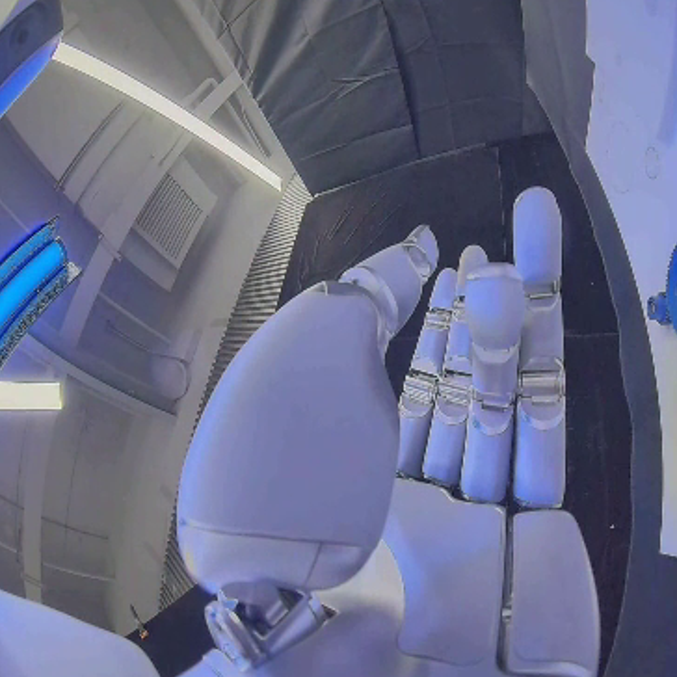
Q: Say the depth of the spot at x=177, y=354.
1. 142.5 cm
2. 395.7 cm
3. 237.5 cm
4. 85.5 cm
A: 1
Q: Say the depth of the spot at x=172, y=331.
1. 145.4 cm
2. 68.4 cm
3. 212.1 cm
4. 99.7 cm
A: 1
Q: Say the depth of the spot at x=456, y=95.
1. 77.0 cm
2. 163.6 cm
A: 1
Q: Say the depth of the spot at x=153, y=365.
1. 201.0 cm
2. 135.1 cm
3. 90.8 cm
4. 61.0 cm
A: 2
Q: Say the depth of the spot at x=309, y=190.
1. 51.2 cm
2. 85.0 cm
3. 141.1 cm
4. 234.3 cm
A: 3
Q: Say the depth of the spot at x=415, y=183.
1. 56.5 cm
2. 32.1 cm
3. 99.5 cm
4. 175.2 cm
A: 3
